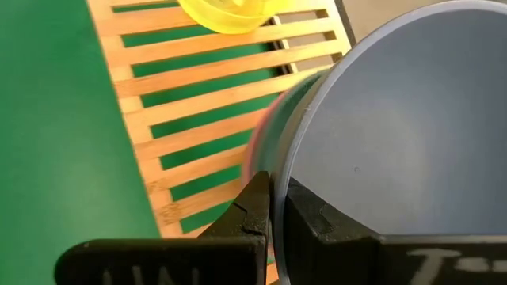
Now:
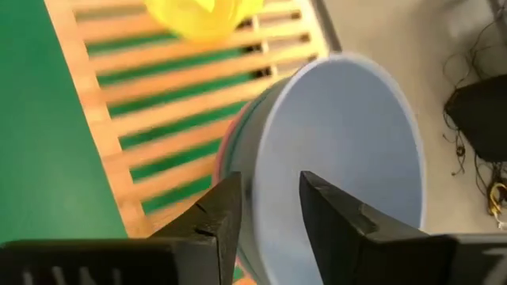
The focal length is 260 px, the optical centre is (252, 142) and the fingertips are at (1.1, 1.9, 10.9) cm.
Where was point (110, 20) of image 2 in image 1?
[144, 12]
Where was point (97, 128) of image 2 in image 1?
[131, 118]
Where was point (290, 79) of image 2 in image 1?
[332, 68]
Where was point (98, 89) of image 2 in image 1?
[132, 83]
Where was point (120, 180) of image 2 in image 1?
[150, 167]
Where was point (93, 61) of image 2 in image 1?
[129, 55]
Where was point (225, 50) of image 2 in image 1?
[250, 45]
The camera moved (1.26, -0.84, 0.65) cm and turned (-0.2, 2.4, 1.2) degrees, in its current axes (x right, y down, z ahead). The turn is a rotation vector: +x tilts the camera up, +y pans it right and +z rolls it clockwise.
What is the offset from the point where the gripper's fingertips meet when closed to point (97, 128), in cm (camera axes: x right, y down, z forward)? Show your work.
Match in image 1: (131, 118)
Lens distortion: small
Without the rotation = (131, 118) rotated by (0.2, -2.4, -1.2) degrees = (117, 119)
Parallax in x = 117 - 97 = 20 px
Pixels from centre = 117 - 252 = -135 px
Depth = (focal length · move right - pixels from centre · move ahead) / parallax = (260 · 1.26 - (-135) · 0.65) / 20 = (327.6 - (-87.75)) / 20 = 415.35 / 20 = 20.8 cm
Right of the camera = (x - centre x) · depth / focal length = (97 - 252) · 20.8 / 260 = -12.4 cm
Down from the camera = (y - centre y) · depth / focal length = (128 - 142) · 20.8 / 260 = -1.1 cm
Offset = (right, down, depth) - fingertips = (-12.4, -1.1, 20.8) - (1.1, 1.9, 10.9) = (-13.5, -3.0, 9.9) cm
Between the fingers? no
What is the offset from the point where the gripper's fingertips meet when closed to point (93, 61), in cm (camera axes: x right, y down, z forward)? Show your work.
Match in image 1: (129, 55)
Lens distortion: small
Without the rotation = (129, 55) rotated by (0.2, -2.4, -1.2) degrees = (113, 55)
Parallax in x = 113 - 93 = 20 px
Pixels from centre = 113 - 252 = -139 px
Depth = (focal length · move right - pixels from centre · move ahead) / parallax = (260 · 1.26 - (-139) · 0.65) / 20 = (327.6 - (-90.35)) / 20 = 417.95 / 20 = 20.9 cm
Right of the camera = (x - centre x) · depth / focal length = (93 - 252) · 20.9 / 260 = -12.8 cm
Down from the camera = (y - centre y) · depth / focal length = (61 - 142) · 20.9 / 260 = -6.5 cm
Offset = (right, down, depth) - fingertips = (-12.8, -6.5, 20.9) - (1.1, 1.9, 10.9) = (-13.9, -8.4, 10.0) cm
Between the fingers? no
